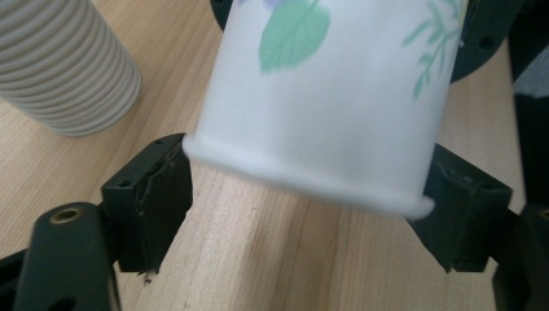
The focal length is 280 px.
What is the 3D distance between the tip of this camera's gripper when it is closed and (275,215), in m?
0.049

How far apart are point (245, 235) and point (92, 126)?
12.0 centimetres

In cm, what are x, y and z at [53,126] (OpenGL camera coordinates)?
(-13.5, 1.8, -17.1)

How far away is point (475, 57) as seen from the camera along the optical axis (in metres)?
0.067

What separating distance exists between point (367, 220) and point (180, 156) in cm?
10.3

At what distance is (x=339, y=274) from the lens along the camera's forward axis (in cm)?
13.4

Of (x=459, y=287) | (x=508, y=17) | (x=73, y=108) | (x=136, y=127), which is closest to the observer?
(x=508, y=17)

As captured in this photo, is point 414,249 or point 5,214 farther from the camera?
point 5,214

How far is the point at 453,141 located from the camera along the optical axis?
0.533ft

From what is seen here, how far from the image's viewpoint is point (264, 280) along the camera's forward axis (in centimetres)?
13.6

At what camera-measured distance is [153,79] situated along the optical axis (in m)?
0.198

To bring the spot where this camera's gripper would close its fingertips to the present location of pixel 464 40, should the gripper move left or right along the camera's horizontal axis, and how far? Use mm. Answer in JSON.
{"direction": "right", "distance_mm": 35}

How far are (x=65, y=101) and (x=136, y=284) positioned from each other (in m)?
0.107

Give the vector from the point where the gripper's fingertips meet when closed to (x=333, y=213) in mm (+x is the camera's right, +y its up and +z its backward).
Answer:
(21, -28, -36)

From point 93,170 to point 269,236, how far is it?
4.53 inches

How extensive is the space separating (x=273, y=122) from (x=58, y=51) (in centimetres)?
14.1

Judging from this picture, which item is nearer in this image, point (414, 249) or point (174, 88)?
point (414, 249)

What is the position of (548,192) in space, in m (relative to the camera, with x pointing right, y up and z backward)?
(0.163, -0.022, -0.167)

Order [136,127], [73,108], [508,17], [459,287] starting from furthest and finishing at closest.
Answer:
[136,127]
[73,108]
[459,287]
[508,17]

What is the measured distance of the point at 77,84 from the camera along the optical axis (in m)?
0.152

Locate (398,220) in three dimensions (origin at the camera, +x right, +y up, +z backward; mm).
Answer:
(63, -33, -143)

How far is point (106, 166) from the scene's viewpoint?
17.0 centimetres

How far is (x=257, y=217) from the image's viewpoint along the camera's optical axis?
0.490ft

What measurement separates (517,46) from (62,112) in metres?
0.431

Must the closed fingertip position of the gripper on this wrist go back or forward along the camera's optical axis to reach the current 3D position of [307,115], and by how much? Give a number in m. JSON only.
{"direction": "back", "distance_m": 0.058}

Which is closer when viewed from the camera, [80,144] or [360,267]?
[360,267]

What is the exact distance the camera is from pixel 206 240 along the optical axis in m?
0.146
